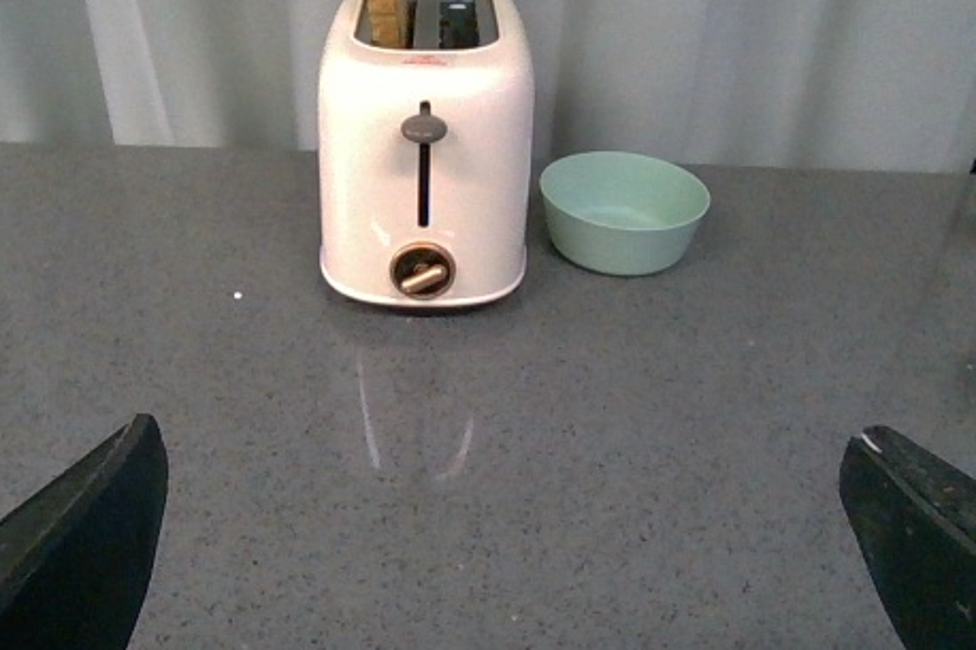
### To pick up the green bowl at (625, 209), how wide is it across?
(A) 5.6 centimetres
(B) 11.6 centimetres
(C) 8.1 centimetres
B

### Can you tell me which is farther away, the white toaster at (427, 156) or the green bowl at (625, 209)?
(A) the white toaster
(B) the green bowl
B

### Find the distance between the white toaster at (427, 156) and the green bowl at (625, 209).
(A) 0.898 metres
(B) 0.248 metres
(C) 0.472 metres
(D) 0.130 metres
B

